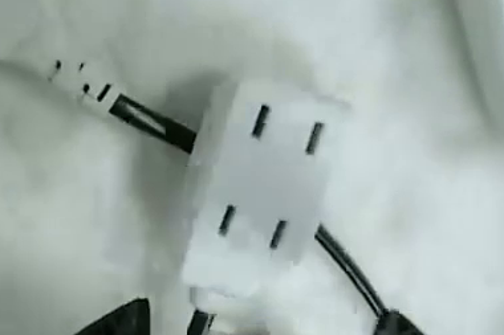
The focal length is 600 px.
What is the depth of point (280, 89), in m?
0.121
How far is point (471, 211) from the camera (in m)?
0.155
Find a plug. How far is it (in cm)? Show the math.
Location: (268, 137)
Opposite edges: (185, 182), (319, 217)
Size in the image = sqrt((319 - 185)**2 + (217 - 182)**2) = 138 px
Real size ~ 3.1 cm
Depth = focal length * real size / size in the image = 600 * 3.1 / 138 = 13.5 cm
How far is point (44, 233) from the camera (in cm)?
16.3
